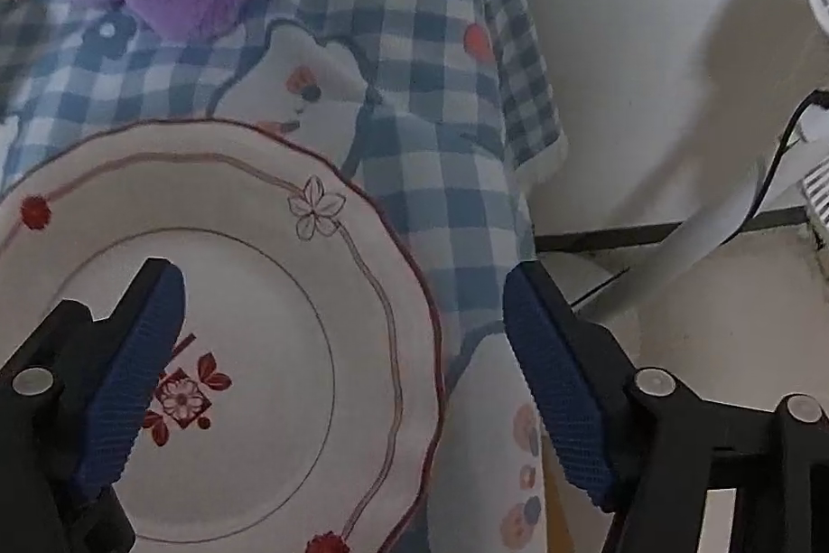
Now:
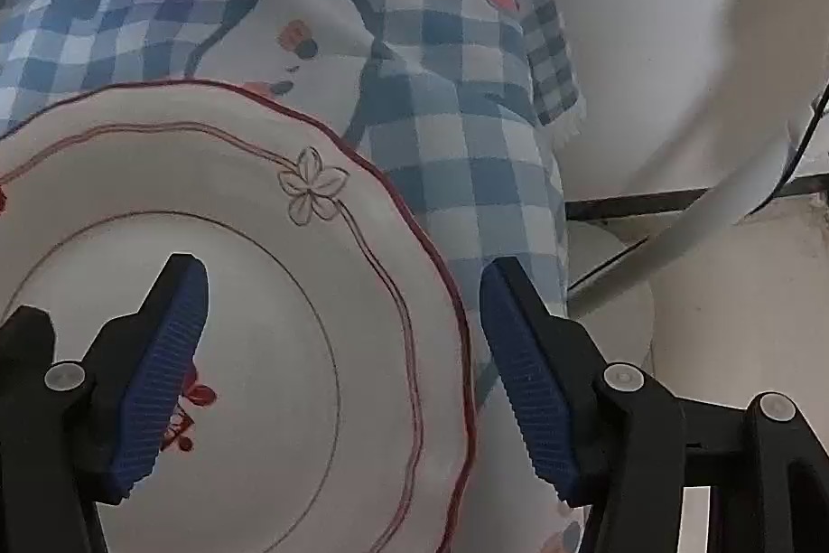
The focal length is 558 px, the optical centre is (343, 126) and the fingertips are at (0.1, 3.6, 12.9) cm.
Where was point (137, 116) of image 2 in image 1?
[167, 147]
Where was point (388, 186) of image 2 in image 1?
[378, 210]
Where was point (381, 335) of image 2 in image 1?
[370, 330]
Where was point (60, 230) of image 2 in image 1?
[98, 241]
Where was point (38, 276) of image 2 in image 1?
[78, 278]
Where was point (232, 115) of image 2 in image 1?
[248, 148]
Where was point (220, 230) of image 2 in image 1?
[235, 244]
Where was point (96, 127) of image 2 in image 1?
[131, 156]
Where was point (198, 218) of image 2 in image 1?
[217, 234]
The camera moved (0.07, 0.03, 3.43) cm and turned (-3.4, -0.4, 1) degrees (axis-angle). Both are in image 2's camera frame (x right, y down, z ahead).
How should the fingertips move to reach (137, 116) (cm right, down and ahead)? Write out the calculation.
Same point in image 1: (167, 147)
Lens distortion: too large to triangulate
Depth by eye ≈ 15.9 cm
Right of the camera ≈ -6.1 cm
Down from the camera ≈ -0.3 cm
Offset = (right, down, depth) - fingertips = (-6.1, -0.3, 15.9) - (0.1, 3.6, 12.9) = (-6.2, -3.9, 3.0) cm
If I closed now, would that point be between the fingertips? no
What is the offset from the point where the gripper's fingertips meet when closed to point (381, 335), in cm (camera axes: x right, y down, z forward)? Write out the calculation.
Same point in image 1: (370, 330)
Lens distortion: small
With the camera's turn undone = (370, 330) rotated by (3.4, 0.4, -1) degrees = (377, 293)
Disparity in y = 293 - 335 = -42 px
Pixels from centre = 293 - 126 = 167 px
Depth = (focal length · move down - pixels from centre · move ahead) / disparity = (558 · 0.03 - 167 · 3.43) / (-42) = (16.74 - 572.81) / (-42) = -556.07 / (-42) = 13.2 cm
Right of the camera ≈ 1.0 cm
Down from the camera ≈ 5.2 cm
Offset = (right, down, depth) - fingertips = (1.0, 5.2, 13.2) - (0.1, 3.6, 12.9) = (0.9, 1.6, 0.3) cm
If I closed now, would that point be between the fingertips? maybe
